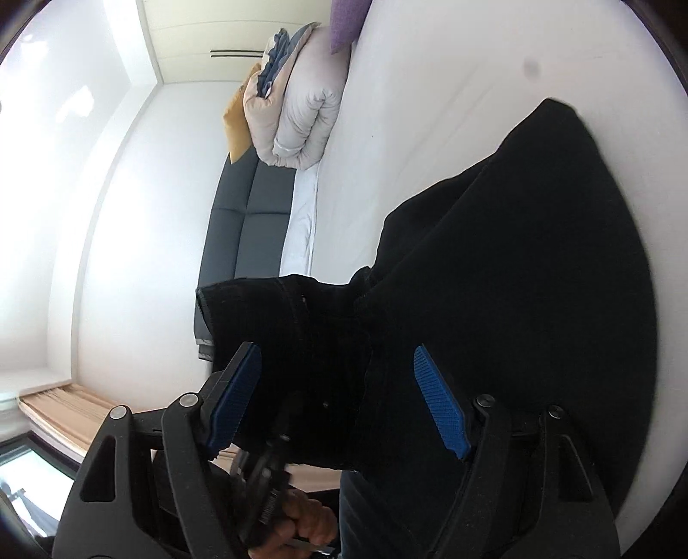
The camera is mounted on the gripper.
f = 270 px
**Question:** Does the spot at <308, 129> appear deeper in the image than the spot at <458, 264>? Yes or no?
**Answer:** yes

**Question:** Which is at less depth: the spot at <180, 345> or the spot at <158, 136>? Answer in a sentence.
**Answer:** For the spot at <180, 345> versus the spot at <158, 136>, closer to the camera is the spot at <180, 345>.

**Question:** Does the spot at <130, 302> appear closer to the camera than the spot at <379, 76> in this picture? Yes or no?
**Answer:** no

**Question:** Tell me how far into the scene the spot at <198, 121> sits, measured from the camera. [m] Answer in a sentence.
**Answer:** From the lens, the spot at <198, 121> is about 2.21 metres away.

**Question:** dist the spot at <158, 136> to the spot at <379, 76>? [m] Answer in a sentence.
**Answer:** The Euclidean distance from the spot at <158, 136> to the spot at <379, 76> measures 2.84 metres.

